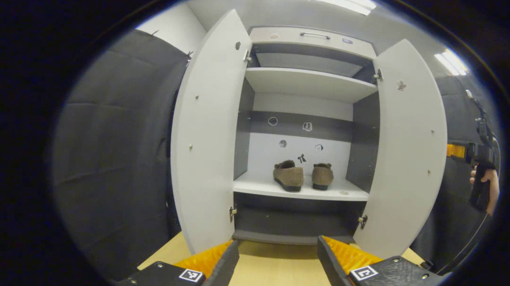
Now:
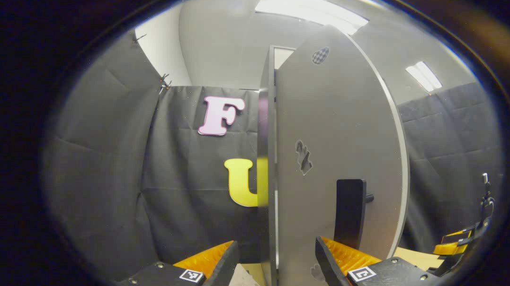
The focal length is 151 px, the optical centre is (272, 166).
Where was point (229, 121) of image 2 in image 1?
hidden
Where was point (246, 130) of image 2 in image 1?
hidden
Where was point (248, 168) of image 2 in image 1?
hidden
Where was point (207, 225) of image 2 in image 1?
hidden
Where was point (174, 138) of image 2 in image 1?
hidden
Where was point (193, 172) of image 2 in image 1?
hidden
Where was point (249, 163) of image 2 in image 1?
hidden
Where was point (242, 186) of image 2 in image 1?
hidden
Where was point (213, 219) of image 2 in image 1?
hidden
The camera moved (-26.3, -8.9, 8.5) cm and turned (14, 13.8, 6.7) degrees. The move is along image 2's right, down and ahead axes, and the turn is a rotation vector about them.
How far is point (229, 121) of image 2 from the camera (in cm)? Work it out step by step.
Match in image 1: hidden, so can't triangulate
Depth ≈ 91.8 cm
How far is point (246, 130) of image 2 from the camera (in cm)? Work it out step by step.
Match in image 1: hidden, so can't triangulate
Depth ≈ 94.9 cm
